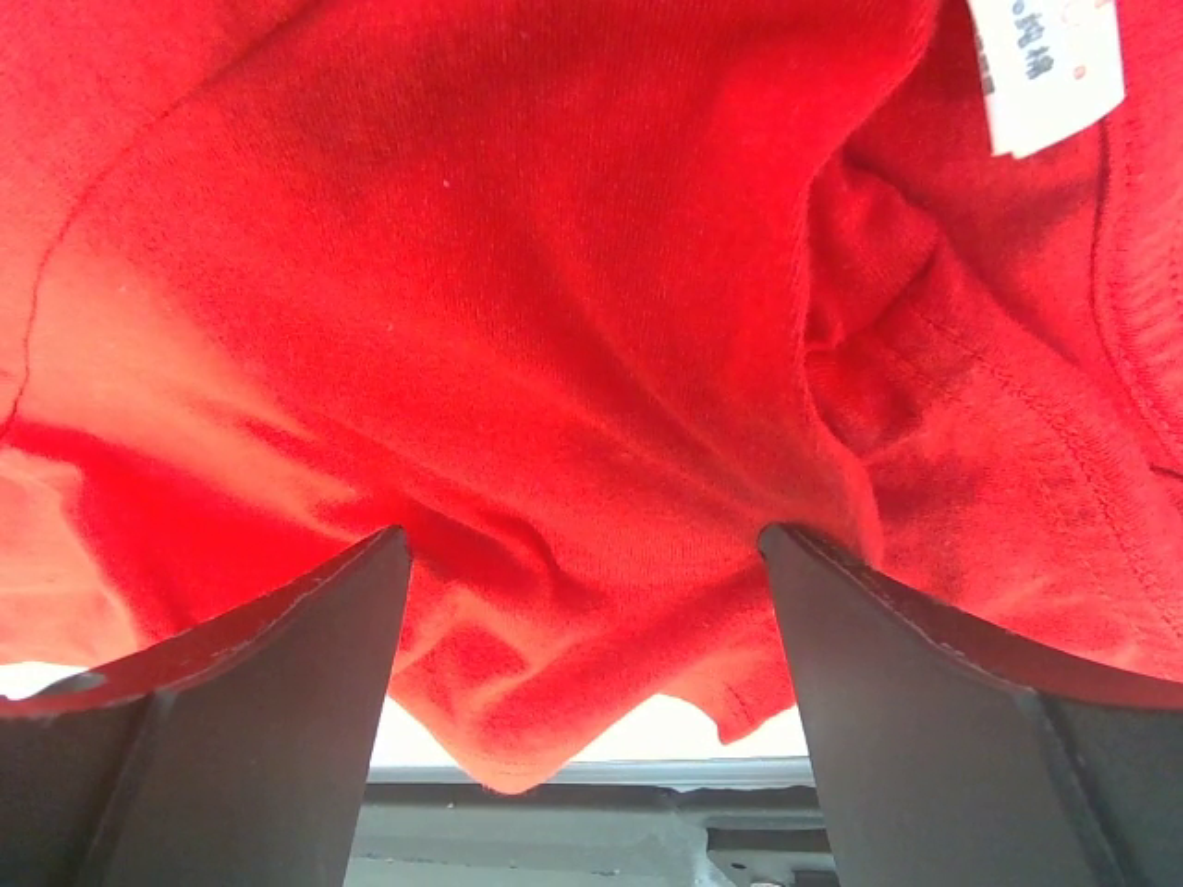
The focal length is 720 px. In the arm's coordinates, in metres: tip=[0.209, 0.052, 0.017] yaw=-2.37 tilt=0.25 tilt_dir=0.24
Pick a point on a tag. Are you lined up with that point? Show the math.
Tag: at (1048, 54)
Where the gripper would land: (587, 538)
Gap right in the image ~ 0.047 m
Gap up in the image ~ 0.097 m
Image right, in the arm's axes = (cos(yaw), sin(yaw)) = (cos(-2.37), sin(-2.37)) = (-0.717, -0.697)
Image up, in the arm's axes = (-sin(yaw), cos(yaw)) = (0.697, -0.717)
Move = gap right * image right + gap up * image up = 0.047 * (-0.717, -0.697) + 0.097 * (0.697, -0.717) = (0.034, -0.102) m
New position = tip + move = (0.209, 0.052) + (0.034, -0.102) = (0.243, -0.050) m
Distance to move = sqrt(0.034**2 + (-0.102)**2) = 0.108 m
Lined up (within 0.02 m)? 0.108 >= 0.02, so no
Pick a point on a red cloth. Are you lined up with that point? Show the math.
Red cloth: at (585, 291)
Where the gripper would land: (587, 538)
Gap right in the image ~ 0.001 m
Gap up in the image ~ 0.058 m
Image right, in the arm's axes = (cos(yaw), sin(yaw)) = (cos(-2.37), sin(-2.37)) = (-0.717, -0.697)
Image up, in the arm's axes = (-sin(yaw), cos(yaw)) = (0.697, -0.717)
Move = gap right * image right + gap up * image up = 0.001 * (-0.717, -0.697) + 0.058 * (0.697, -0.717) = (0.040, -0.042) m
New position = tip + move = (0.209, 0.052) + (0.040, -0.042) = (0.249, 0.010) m
Distance to move = sqrt(0.040**2 + (-0.042)**2) = 0.058 m
Lined up (within 0.02 m)? 0.058 >= 0.02, so no
